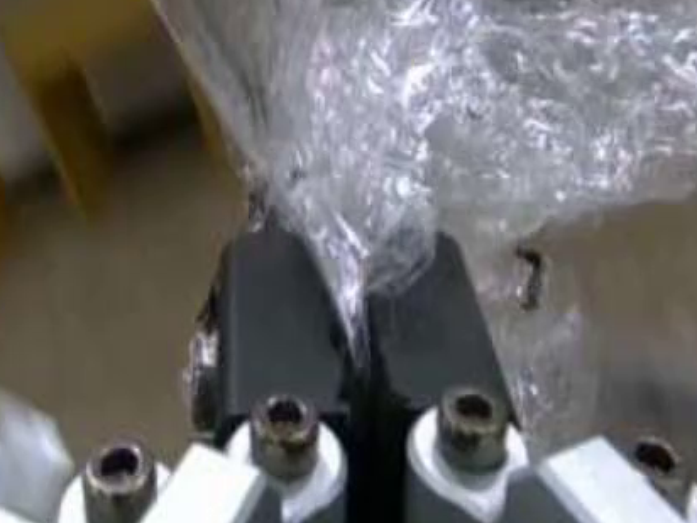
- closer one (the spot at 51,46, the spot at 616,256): the spot at 616,256
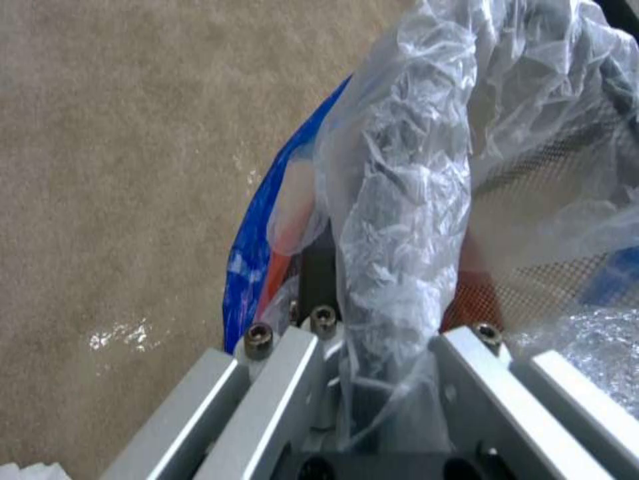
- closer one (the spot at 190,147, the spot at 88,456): the spot at 88,456
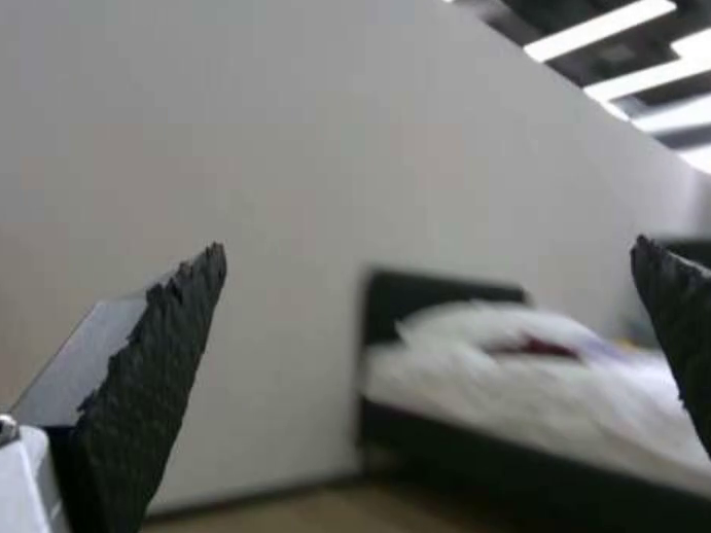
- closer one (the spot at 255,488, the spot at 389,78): the spot at 255,488
